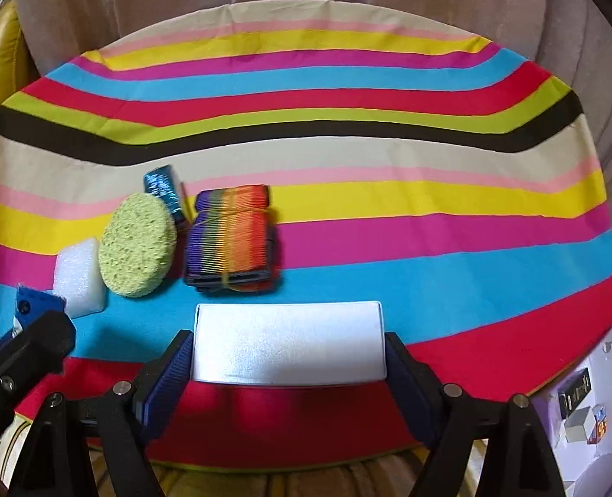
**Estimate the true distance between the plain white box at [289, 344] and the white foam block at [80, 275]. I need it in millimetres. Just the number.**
175

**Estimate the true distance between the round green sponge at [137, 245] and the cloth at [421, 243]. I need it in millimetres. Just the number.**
218

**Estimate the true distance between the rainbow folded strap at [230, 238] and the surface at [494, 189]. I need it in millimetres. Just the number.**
295

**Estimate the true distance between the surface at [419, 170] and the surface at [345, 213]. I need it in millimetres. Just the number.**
112

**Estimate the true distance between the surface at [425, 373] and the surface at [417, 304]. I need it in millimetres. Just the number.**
103

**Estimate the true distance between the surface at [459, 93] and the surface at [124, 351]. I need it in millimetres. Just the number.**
589

